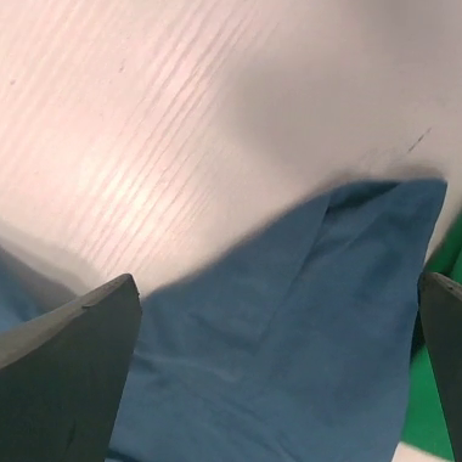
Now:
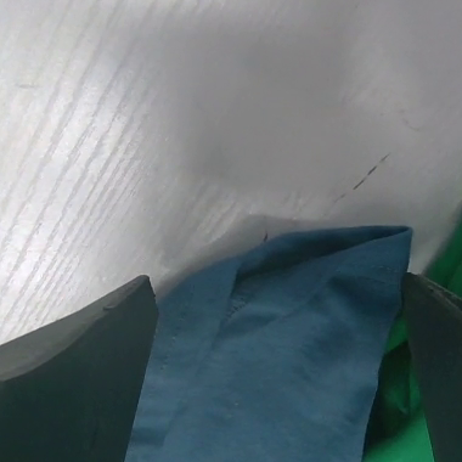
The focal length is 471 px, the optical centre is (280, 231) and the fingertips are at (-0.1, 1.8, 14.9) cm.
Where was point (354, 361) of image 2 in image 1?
[402, 281]
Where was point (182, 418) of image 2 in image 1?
[267, 342]
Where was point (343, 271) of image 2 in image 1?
[396, 211]
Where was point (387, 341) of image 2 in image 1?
[425, 265]
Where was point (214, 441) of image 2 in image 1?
[291, 364]
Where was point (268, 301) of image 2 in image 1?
[343, 231]
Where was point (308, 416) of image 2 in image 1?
[367, 332]
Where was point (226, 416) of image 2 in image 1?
[304, 337]
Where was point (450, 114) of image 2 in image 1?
out of view
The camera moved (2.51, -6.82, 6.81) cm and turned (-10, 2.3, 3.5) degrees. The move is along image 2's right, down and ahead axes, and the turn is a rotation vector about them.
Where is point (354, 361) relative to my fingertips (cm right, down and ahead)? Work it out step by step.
Match in image 1: (402, 281)
Lens distortion: small
With the camera's turn undone = (402, 281) rotated by (10, -2.3, -3.5) degrees = (382, 192)
Parallax in y = 192 - 361 = -169 px
Pixels from centre = 192 - 231 = -39 px
Depth = (focal length * move down - pixels from centre * move ahead) / parallax = (471 * (-6.82) - (-39) * 6.81) / (-169) = (-3212.22 - (-265.59)) / (-169) = -2946.63 / (-169) = 17.4 cm
Right of the camera = (x - centre x) * depth / focal length = (354 - 280) * 17.4 / 471 = 2.7 cm
Down from the camera = (y - centre y) * depth / focal length = (361 - 231) * 17.4 / 471 = 4.8 cm
From the fingertips = (right, down, depth) - fingertips = (2.7, 4.8, 17.4) - (-0.1, 1.8, 14.9) = (2.8, 3.0, 2.5) cm
Would closing now pinch that exact spot? no
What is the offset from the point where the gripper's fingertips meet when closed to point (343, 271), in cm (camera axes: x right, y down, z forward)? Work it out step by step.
Match in image 1: (396, 211)
Lens distortion: small
With the camera's turn undone = (396, 211) rotated by (10, -2.3, -3.5) degrees = (375, 121)
Parallax in y = 121 - 271 = -150 px
Pixels from centre = 121 - 231 = -110 px
Depth = (focal length * move down - pixels from centre * move ahead) / parallax = (471 * (-6.82) - (-110) * 6.81) / (-150) = (-3212.22 - (-749.1)) / (-150) = -2463.12 / (-150) = 16.4 cm
Right of the camera = (x - centre x) * depth / focal length = (343 - 280) * 16.4 / 471 = 2.2 cm
Down from the camera = (y - centre y) * depth / focal length = (271 - 231) * 16.4 / 471 = 1.4 cm
From the fingertips = (right, down, depth) - fingertips = (2.2, 1.4, 16.4) - (-0.1, 1.8, 14.9) = (2.3, -0.4, 1.5) cm
Would closing now pinch that exact spot? maybe
